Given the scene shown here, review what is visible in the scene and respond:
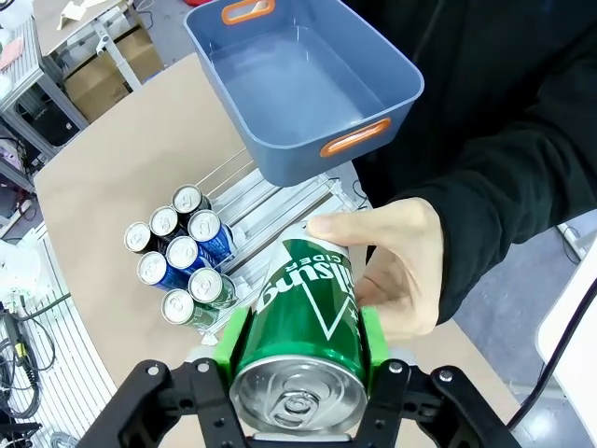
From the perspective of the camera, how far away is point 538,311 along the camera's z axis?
1.402 metres

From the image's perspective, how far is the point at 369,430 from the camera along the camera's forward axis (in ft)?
0.259

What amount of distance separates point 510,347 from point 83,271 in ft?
5.762

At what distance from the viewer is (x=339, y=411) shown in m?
0.107

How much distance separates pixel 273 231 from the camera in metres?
0.634

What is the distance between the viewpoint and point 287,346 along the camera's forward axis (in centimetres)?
10.4

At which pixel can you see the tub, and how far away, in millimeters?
(298, 78), 424 millimeters

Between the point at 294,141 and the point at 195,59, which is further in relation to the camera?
the point at 195,59

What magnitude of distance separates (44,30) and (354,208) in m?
1.820

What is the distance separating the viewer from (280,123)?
1.300ft

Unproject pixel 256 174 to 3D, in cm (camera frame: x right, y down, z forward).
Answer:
(-8.2, -12.2, 67.7)

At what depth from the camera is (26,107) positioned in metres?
1.583

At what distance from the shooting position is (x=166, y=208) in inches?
21.01

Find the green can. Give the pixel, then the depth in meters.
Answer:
(302, 327), 0.113 meters

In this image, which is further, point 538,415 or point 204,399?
point 538,415

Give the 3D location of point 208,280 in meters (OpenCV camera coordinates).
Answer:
(-0.128, 0.068, 0.474)

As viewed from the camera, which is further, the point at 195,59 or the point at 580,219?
the point at 580,219

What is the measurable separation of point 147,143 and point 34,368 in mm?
713

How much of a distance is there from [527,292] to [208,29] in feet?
5.847
